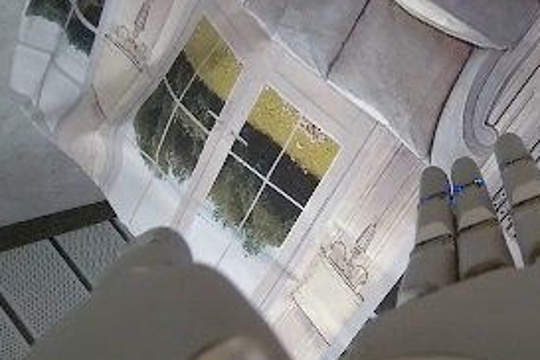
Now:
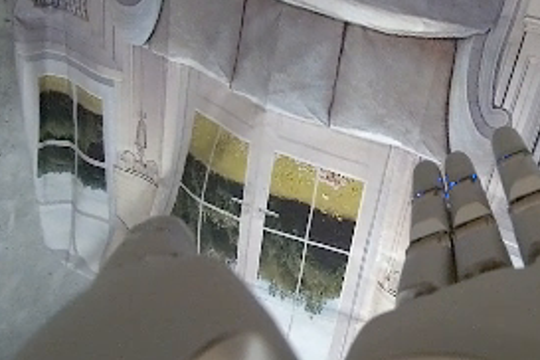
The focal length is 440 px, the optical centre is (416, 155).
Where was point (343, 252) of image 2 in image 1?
[298, 205]
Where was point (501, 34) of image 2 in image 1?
[516, 58]
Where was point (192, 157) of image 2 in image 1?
[184, 56]
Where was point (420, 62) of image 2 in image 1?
[432, 54]
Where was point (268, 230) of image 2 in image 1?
[233, 155]
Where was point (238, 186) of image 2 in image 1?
[218, 102]
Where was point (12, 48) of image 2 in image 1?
out of view
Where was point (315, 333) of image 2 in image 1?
[244, 271]
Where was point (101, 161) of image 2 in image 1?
[95, 26]
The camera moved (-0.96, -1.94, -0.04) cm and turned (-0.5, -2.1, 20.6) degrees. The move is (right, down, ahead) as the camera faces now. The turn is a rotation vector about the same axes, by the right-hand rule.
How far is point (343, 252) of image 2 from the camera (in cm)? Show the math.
Match in image 1: (298, 205)
Lens distortion: small, but non-square pixels can throw off triangulation
Estimated depth ≈ 72.6 cm
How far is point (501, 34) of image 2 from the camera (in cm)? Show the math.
Match in image 1: (516, 58)
Lens distortion: small, but non-square pixels can throw off triangulation
Estimated depth ≈ 57.1 cm
